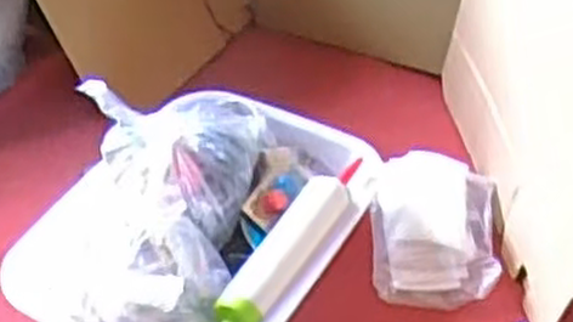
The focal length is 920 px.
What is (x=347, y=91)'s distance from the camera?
1.01m

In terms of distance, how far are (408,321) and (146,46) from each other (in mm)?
438

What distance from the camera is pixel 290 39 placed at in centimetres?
108.8

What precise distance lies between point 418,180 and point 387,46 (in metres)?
0.23

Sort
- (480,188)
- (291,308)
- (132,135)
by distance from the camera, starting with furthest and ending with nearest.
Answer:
1. (480,188)
2. (132,135)
3. (291,308)

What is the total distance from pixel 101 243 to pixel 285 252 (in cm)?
14.4

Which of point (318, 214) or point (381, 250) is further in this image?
point (381, 250)

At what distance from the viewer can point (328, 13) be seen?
1.05 meters

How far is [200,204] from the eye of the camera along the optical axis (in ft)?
2.41

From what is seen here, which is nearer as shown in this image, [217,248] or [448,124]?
[217,248]

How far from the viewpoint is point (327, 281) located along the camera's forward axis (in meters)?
0.76

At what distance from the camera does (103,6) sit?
0.95 meters

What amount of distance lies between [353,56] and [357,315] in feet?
1.26

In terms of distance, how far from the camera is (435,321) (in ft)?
2.47

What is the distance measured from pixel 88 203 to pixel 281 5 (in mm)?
428

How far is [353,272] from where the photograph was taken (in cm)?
77.4

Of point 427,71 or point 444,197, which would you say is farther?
point 427,71

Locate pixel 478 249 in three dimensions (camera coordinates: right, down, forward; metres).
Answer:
(0.163, 0.075, 0.789)

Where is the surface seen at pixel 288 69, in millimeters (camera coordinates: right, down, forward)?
(2, -104, 1047)

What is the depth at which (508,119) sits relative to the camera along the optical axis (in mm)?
818

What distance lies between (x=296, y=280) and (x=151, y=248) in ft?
0.36

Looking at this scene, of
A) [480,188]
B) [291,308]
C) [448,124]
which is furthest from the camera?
[448,124]

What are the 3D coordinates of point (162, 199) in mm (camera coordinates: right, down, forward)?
(-99, 31, 728)
